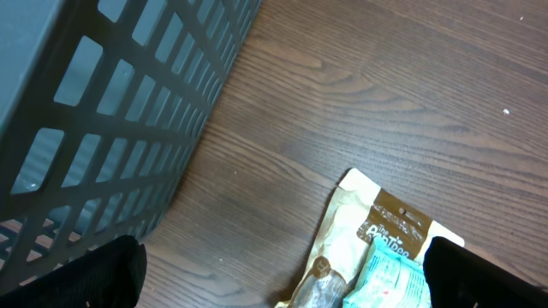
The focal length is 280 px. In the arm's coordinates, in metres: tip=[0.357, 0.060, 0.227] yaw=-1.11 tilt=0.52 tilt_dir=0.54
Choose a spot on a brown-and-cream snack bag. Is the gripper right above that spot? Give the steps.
Brown-and-cream snack bag: pixel (368, 214)
Where the gripper would land: (283, 195)
Offset right in the image ≈ 0.096 m
Offset up in the image ≈ -0.019 m
Image right, in the arm's axes = (cos(yaw), sin(yaw)) = (cos(-1.11), sin(-1.11)) = (0.445, -0.896)
Image up, in the arm's axes = (-sin(yaw), cos(yaw)) = (0.896, 0.445)
Move = offset right * image right + offset up * image up = 0.096 * (0.445, -0.896) + (-0.019) * (0.896, 0.445) = (0.026, -0.094) m
Goal = tip + move = (0.357, 0.060) + (0.026, -0.094) = (0.383, -0.034) m
Distance to move = sqrt(0.026^2 + (-0.094)^2) = 0.098 m
Lined up (within 0.02 m)? 0.098 >= 0.02, so no
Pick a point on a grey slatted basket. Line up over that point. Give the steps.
Grey slatted basket: pixel (101, 196)
Where the gripper would land: (283, 195)
Offset right in the image ≈ -0.106 m
Offset up in the image ≈ 0.012 m
Image right, in the arm's axes = (cos(yaw), sin(yaw)) = (cos(-1.11), sin(-1.11)) = (0.445, -0.896)
Image up, in the arm's axes = (-sin(yaw), cos(yaw)) = (0.896, 0.445)
Move = offset right * image right + offset up * image up = -0.106 * (0.445, -0.896) + 0.012 * (0.896, 0.445) = (-0.036, 0.100) m
Goal = tip + move = (0.357, 0.060) + (-0.036, 0.100) = (0.321, 0.160) m
Distance to move = sqrt((-0.036)^2 + 0.100^2) = 0.106 m
Already lined up (within 0.02 m)? 0.106 >= 0.02, so no
